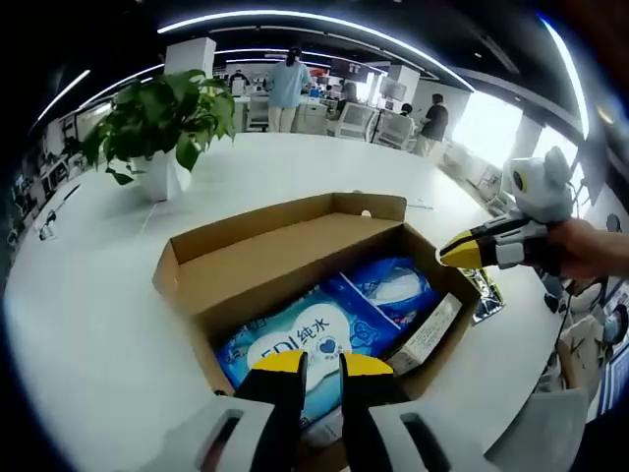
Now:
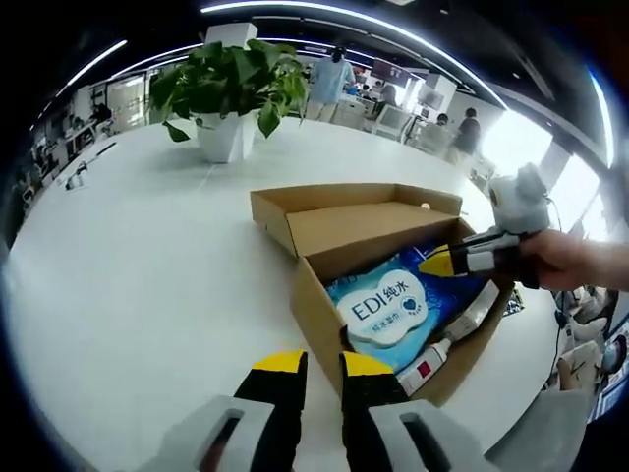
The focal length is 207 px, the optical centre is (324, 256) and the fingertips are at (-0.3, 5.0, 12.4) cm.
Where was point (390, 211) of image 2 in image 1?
[319, 230]
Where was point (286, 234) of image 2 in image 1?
[174, 292]
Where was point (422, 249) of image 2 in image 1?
[349, 274]
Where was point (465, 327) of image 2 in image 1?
[412, 358]
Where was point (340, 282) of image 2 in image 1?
[249, 327]
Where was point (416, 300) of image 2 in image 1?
[337, 340]
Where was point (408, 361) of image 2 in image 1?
[322, 412]
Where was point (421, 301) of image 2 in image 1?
[343, 341]
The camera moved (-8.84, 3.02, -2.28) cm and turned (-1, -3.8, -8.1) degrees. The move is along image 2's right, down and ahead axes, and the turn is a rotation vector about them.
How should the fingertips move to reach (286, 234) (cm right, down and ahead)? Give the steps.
Same point in image 1: (174, 292)
Lens distortion: too large to triangulate
Depth by eye: about 17.6 cm
Right of the camera = (x - centre x) * depth / focal length = (286 - 324) * 17.6 / 207 = -3.2 cm
Down from the camera = (y - centre y) * depth / focal length = (234 - 256) * 17.6 / 207 = -1.9 cm
Offset = (right, down, depth) - fingertips = (-3.2, -1.9, 17.6) - (-0.3, 5.0, 12.4) = (-2.9, -6.9, 5.2) cm
Between the fingers? no
